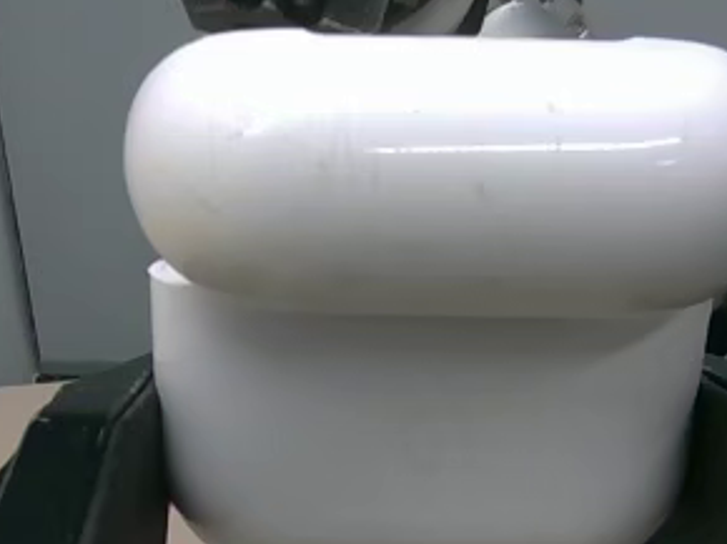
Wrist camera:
Taking depth into account, what's the distance between the spot at column 254, row 314 and the case @ column 455, row 317 in inches? Tell me briefly.

roughly 0.7 in

What depth does the camera see the spot at column 174, row 344 at in inches? Answer in a sentence.

Its depth is about 3.4 in.

Please give distance of the spot at column 602, row 470 from the spot at column 665, row 154. Answer in inches. Tell me briefly.

~1.2 in

So how far away from us is the case @ column 455, row 317 in this picture in inches? Tell me briefly.

3.1 in, roughly.

how far the spot at column 482, row 372 from the spot at column 264, row 382
Answer in inches. Tell me briefly.

Just about 0.7 in.

